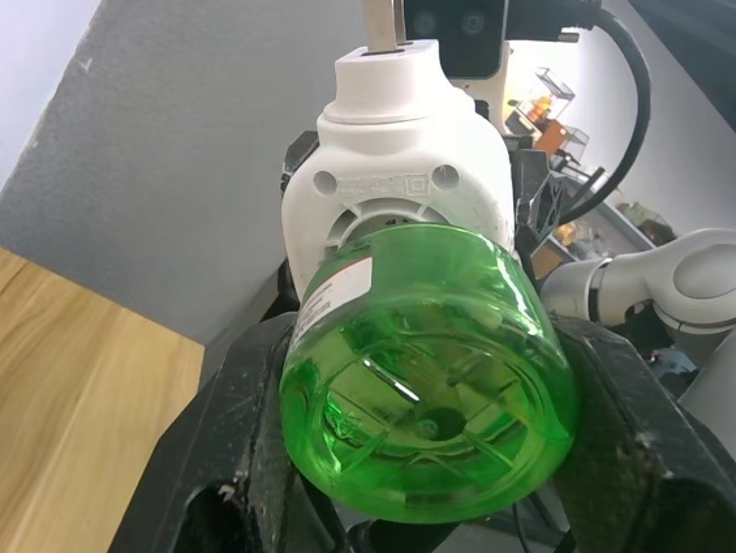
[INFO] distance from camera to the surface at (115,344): 20 in
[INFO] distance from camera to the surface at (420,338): 3 in
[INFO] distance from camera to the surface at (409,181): 4 in
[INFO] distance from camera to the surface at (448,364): 3 in
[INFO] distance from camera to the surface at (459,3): 7 in
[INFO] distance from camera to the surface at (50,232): 30 in
